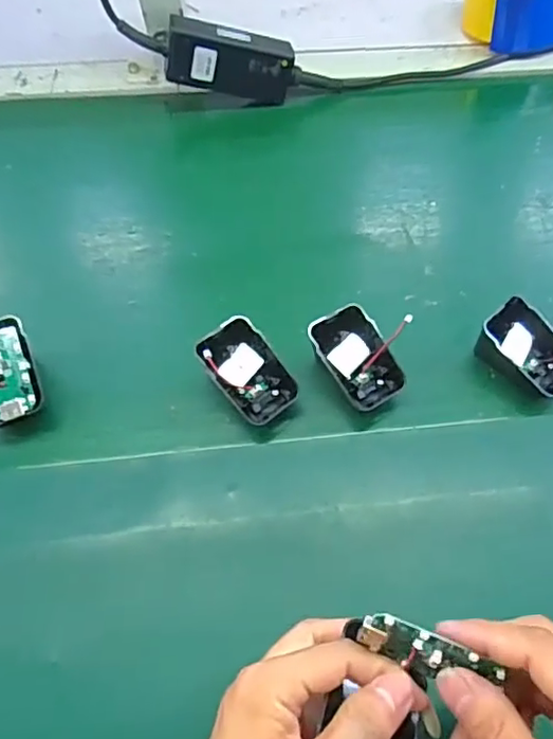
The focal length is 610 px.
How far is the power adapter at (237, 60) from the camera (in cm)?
57.4
